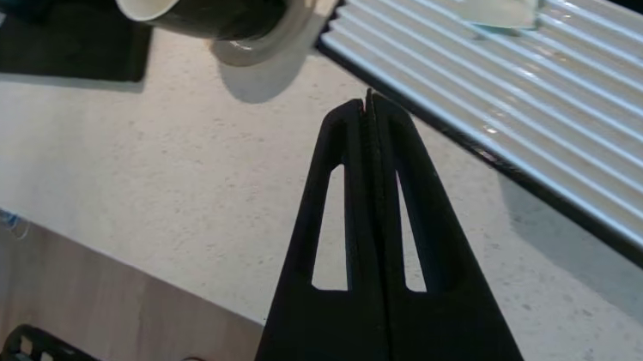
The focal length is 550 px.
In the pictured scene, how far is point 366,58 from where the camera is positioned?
0.578 feet

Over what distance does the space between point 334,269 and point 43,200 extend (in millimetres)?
392

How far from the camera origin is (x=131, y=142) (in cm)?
50.9

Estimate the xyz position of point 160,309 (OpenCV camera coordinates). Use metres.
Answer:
(-0.522, 0.417, 1.821)

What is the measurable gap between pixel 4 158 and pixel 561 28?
68.6 centimetres

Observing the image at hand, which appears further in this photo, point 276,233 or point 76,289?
point 76,289

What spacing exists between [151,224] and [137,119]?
0.327 ft

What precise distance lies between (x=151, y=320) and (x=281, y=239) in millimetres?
1607

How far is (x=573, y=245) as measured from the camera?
278 mm

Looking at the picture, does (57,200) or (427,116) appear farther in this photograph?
(57,200)

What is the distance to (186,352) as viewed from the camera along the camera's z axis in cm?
173.7

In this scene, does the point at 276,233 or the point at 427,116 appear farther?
the point at 276,233

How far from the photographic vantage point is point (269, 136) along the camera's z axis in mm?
405

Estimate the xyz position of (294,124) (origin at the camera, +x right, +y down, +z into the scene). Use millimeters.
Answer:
(-19, -40, 392)

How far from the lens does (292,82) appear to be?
39.5 cm

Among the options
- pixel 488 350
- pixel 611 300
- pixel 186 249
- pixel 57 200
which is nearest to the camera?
pixel 488 350

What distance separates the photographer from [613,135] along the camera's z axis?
5.20 inches

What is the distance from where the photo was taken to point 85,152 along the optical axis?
0.555 m

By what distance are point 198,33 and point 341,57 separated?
216 millimetres

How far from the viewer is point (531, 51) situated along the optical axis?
14.5 cm

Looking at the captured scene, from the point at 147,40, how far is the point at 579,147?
446 millimetres

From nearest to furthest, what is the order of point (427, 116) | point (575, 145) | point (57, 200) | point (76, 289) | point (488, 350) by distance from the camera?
1. point (488, 350)
2. point (575, 145)
3. point (427, 116)
4. point (57, 200)
5. point (76, 289)

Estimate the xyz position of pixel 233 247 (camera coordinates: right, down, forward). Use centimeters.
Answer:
(-6.6, 5.0, 42.0)
